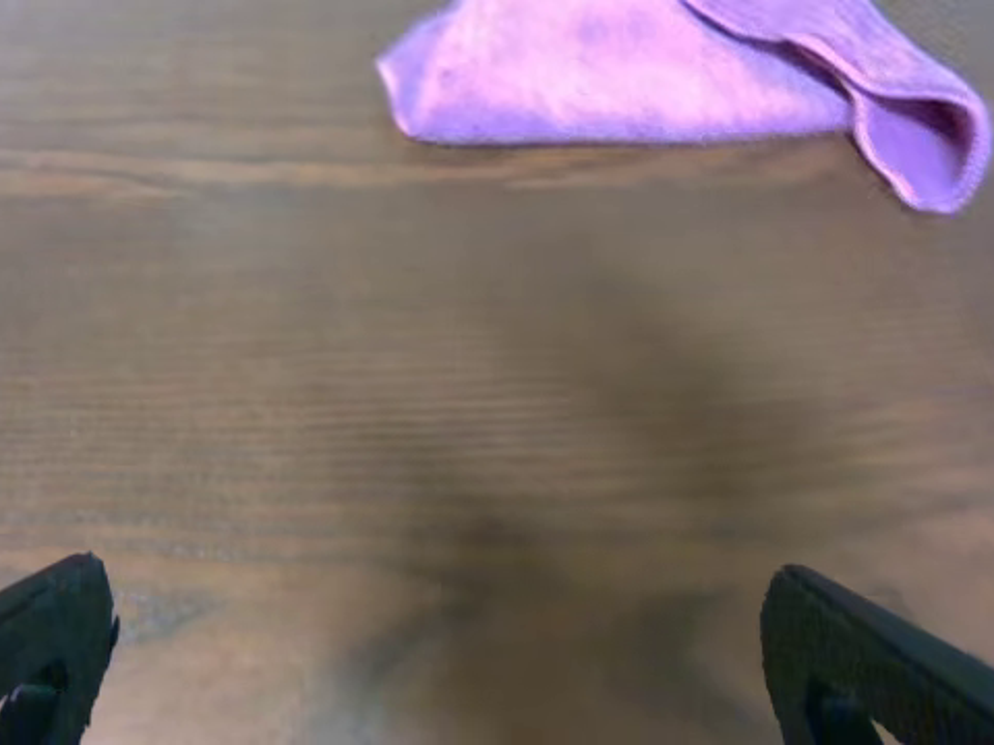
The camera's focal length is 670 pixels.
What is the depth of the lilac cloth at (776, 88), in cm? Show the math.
Real span ≈ 25.7 cm
Edges: (402, 37), (989, 118)
Apparent span = sqrt((989 - 402)^2 + (118 - 37)^2) = 593 px
Depth = focal length * real span / apparent span = 670 * 25.7 / 593 = 29.0 cm
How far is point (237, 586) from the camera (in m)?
0.210
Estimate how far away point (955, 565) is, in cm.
21.3
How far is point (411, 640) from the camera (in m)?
0.202
